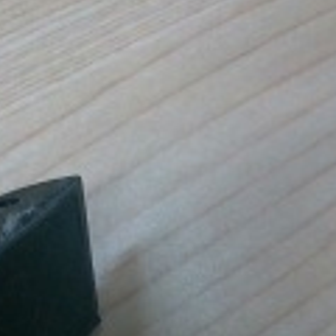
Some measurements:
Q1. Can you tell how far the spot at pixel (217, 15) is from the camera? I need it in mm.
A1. It's roughly 124 mm from the lens.

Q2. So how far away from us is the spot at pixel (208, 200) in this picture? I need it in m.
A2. Depth: 0.106 m.

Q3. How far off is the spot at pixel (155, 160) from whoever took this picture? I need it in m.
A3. It's roughly 0.112 m from the lens.

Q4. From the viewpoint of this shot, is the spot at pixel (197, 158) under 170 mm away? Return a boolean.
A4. True

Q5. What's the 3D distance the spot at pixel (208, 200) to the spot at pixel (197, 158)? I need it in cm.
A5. Around 0.8 cm.

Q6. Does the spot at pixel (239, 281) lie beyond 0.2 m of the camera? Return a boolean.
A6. False

